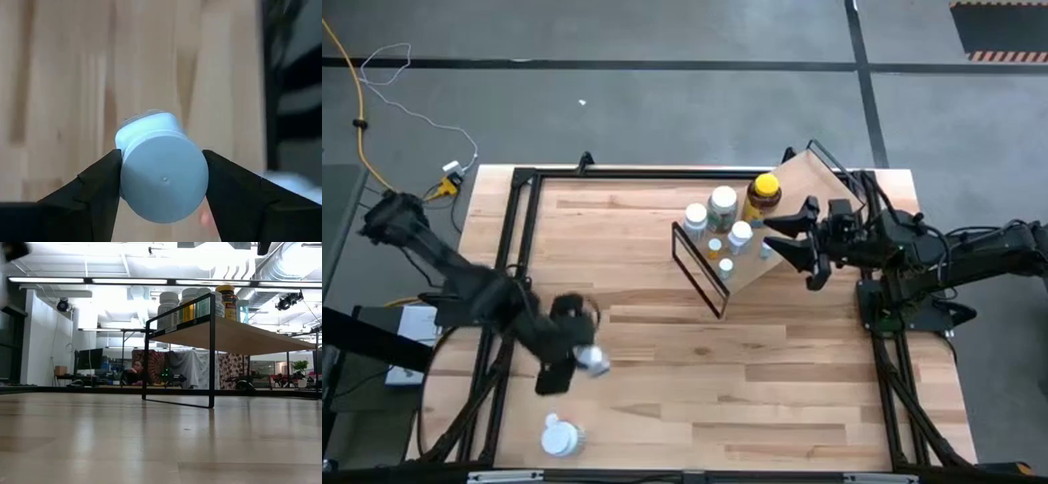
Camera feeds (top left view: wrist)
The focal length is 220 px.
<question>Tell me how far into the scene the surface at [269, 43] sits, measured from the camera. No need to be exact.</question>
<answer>34 centimetres.</answer>
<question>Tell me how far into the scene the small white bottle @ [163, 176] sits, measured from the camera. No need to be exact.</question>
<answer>9 centimetres.</answer>
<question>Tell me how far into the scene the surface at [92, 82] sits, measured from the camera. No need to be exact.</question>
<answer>26 centimetres.</answer>
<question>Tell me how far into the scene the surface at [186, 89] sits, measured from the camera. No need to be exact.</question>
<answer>30 centimetres.</answer>
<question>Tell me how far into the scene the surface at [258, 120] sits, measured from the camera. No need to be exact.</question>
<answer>32 centimetres.</answer>
